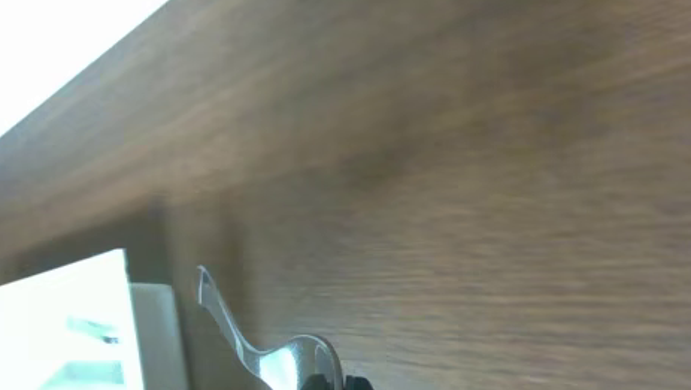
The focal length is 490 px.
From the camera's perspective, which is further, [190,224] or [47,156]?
[47,156]

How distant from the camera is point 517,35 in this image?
19.0 cm

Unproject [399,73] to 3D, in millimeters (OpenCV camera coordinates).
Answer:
(24, -55, 224)

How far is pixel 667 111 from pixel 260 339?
22.9 cm

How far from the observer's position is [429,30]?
0.703 feet

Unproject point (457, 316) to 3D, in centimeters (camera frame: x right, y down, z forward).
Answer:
(4.7, 5.1, 20.3)

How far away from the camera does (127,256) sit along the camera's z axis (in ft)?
1.284

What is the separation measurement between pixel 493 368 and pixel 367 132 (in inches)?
4.67

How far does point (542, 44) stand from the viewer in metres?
0.184

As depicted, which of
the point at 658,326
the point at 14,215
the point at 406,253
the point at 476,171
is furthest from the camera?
the point at 14,215

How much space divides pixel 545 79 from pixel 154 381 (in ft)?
0.959

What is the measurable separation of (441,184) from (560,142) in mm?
50

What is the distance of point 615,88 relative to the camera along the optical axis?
0.550ft

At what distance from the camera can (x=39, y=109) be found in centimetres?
52.2

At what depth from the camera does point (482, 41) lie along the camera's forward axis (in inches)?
7.82

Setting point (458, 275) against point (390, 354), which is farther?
point (390, 354)

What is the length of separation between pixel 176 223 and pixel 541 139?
0.254 metres

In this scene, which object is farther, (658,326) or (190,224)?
(190,224)

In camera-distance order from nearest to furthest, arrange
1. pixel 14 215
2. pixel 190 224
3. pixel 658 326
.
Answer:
pixel 658 326
pixel 190 224
pixel 14 215

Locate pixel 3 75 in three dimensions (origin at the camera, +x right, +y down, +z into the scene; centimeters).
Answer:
(-34.3, -12.0, 48.1)

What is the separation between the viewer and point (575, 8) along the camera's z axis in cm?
17.6

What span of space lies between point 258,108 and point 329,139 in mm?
59

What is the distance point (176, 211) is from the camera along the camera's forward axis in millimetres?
342
